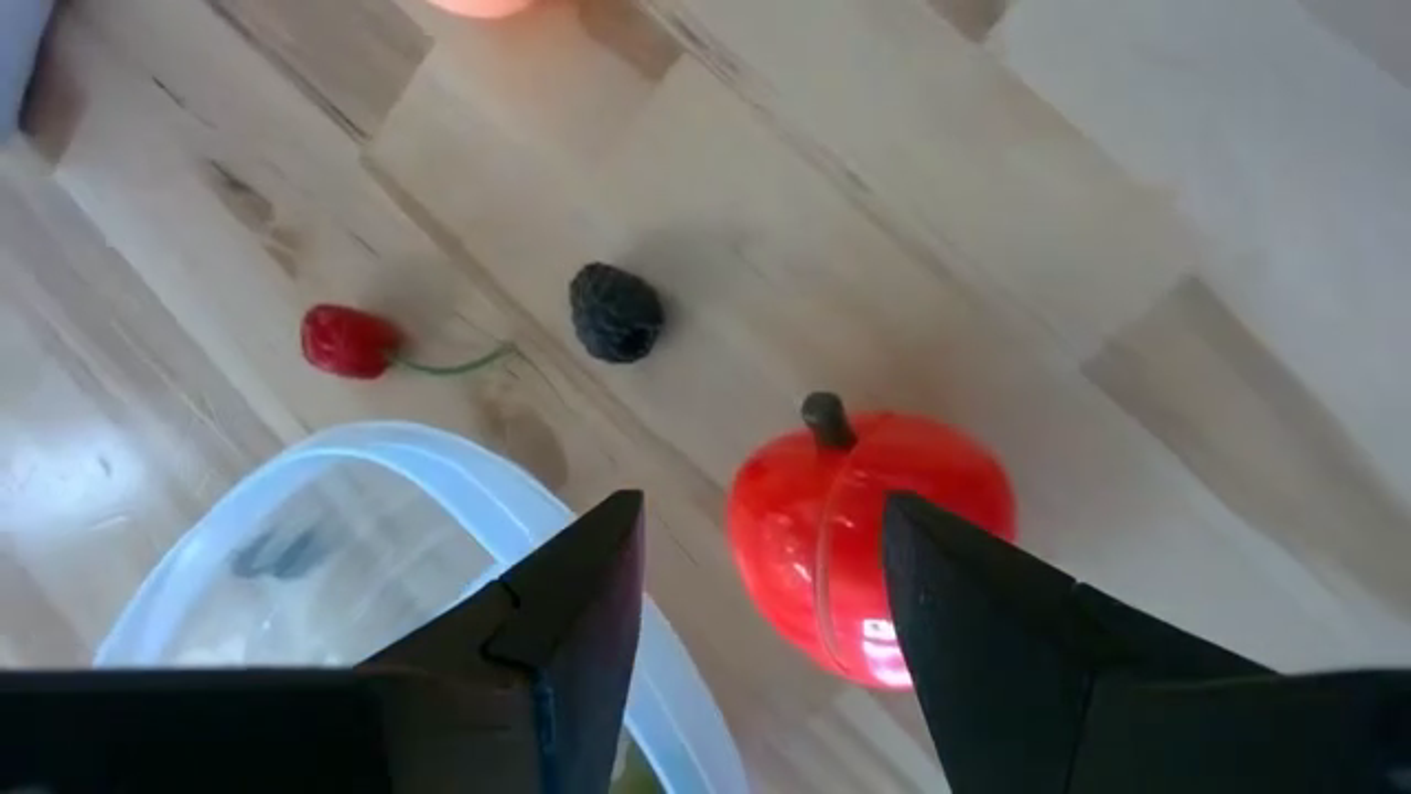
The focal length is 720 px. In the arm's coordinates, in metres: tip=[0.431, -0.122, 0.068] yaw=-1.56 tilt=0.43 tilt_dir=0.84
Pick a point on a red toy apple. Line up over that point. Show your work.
Red toy apple: pixel (810, 488)
Where the gripper would land: (814, 491)
Gap right in the image ≈ -0.002 m
Gap up in the image ≈ 0.001 m
Image right, in the arm's axes = (cos(yaw), sin(yaw)) = (cos(-1.56), sin(-1.56)) = (0.011, -1.000)
Image up, in the arm's axes = (-sin(yaw), cos(yaw)) = (1.000, 0.011)
Move = gap right × image right + gap up × image up = -0.002 × (0.011, -1.000) + 0.001 × (1.000, 0.011) = (0.001, 0.002) m
New position = tip + move = (0.431, -0.122) + (0.001, 0.002) = (0.432, -0.120) m
Distance to move = √(0.001² + 0.002²) = 0.002 m
Lined up to begin with (within 0.02 m)? 0.002 < 0.02, so yes
